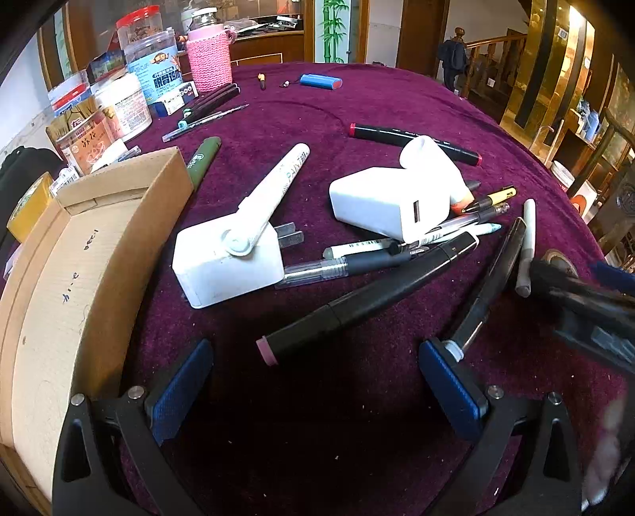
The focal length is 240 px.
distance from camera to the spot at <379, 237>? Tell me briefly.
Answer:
Approximately 148 millimetres.
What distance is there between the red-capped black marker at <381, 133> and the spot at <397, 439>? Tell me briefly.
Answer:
About 245 millimetres.
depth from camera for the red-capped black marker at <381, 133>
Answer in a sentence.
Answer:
That's 210 millimetres.
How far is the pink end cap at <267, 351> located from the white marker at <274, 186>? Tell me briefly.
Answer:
Looks like 83 millimetres.
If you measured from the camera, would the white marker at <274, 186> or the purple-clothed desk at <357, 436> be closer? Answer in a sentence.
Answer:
The purple-clothed desk is closer to the camera.
